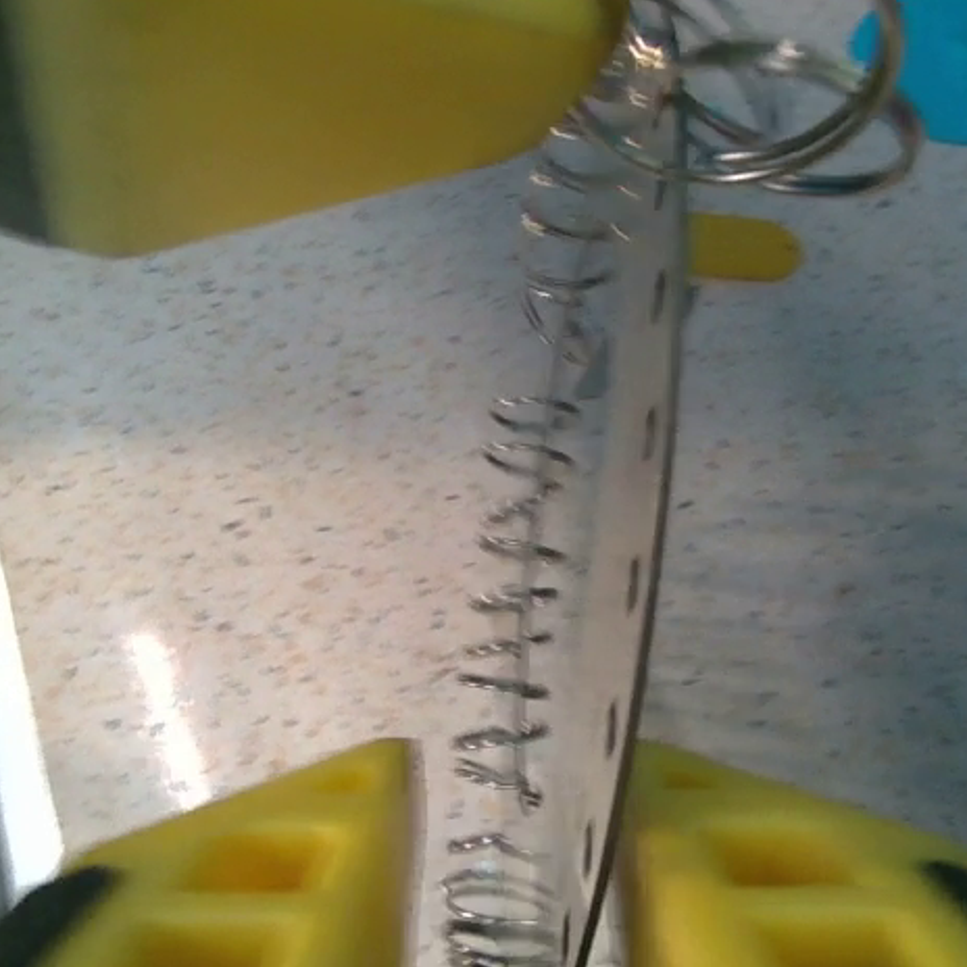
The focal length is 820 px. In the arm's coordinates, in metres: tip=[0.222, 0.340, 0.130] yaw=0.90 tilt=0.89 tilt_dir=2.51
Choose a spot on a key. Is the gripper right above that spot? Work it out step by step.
Key: at (742, 246)
Where the gripper would land: (534, 816)
Error right in the picture ≈ 0.070 m
Error up in the picture ≈ 0.166 m
Picture right, in the arm's axes = (cos(yaw), sin(yaw)) = (cos(0.90), sin(0.90)) = (0.622, 0.783)
Picture up, in the arm's axes = (-sin(yaw), cos(yaw)) = (-0.783, 0.622)
Move = error right · picture right + error up · picture up = 0.070 · (0.622, 0.783) + 0.166 · (-0.783, 0.622) = (-0.086, 0.158) m
Goal = tip + move = (0.222, 0.340) + (-0.086, 0.158) = (0.136, 0.498) m
Length of the move = √((-0.086)² + 0.158²) = 0.180 m
Lined up (within 0.02 m)? 0.180 ≥ 0.02, so no
